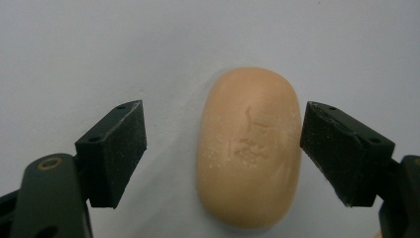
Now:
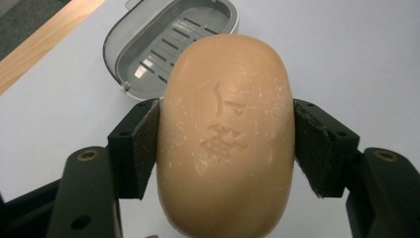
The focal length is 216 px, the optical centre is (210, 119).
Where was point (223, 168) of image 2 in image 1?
moved
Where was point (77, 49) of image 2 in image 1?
out of view
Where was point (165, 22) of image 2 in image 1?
out of view
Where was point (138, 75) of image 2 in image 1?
out of view
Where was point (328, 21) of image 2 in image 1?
out of view
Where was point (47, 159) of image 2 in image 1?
out of view
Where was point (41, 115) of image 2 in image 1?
out of view
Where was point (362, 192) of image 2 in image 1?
on the gripper
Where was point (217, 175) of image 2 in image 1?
moved
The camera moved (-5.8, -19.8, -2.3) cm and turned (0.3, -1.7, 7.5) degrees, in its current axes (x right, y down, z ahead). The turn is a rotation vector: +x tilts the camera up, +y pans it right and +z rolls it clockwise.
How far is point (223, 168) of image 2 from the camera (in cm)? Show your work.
In image 1: it moved, so can't triangulate
Estimated depth ≈ 7.1 cm
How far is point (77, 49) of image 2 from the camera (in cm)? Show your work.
In image 1: out of view, so can't triangulate
Estimated depth ≈ 25.6 cm
